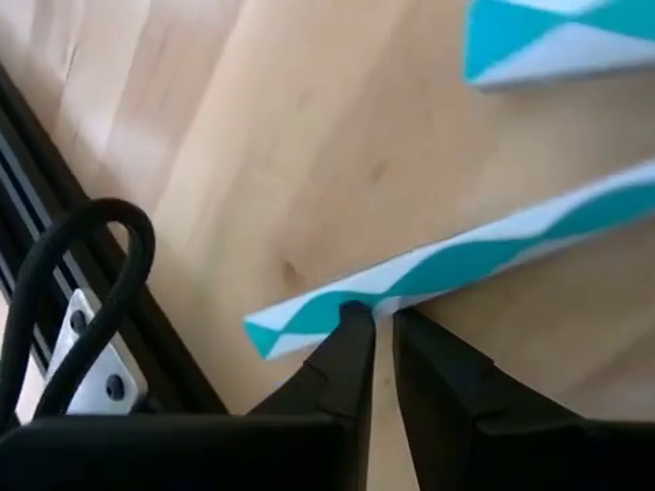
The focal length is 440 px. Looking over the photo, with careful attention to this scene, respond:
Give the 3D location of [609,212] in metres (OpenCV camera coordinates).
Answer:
(0.049, -0.006, 0.077)

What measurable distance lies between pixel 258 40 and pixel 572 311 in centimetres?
10.6

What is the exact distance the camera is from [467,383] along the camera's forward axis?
6.5cm

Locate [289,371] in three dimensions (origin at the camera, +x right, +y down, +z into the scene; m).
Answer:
(-0.012, 0.039, 0.135)

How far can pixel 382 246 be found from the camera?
0.362 ft

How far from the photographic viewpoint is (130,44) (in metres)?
0.163

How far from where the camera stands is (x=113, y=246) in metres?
0.188

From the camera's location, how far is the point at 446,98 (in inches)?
3.80

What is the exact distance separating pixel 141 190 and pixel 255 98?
2.74 inches

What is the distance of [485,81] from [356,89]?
1.31 inches

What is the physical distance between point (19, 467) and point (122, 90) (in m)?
0.164

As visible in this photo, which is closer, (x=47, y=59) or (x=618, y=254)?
(x=618, y=254)

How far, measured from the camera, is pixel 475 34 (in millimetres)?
83

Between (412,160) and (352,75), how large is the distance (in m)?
0.027

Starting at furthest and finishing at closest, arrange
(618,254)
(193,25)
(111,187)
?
(111,187) > (193,25) > (618,254)

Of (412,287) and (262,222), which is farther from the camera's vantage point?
(262,222)

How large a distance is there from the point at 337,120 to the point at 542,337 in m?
0.070

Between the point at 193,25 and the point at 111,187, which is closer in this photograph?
the point at 193,25

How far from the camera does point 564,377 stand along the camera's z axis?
0.291 feet

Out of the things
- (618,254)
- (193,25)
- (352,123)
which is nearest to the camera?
(618,254)

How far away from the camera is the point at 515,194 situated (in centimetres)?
9.0

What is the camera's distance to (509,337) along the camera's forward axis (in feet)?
0.310

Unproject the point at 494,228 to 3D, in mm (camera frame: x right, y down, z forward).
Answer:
(34, -3, 89)
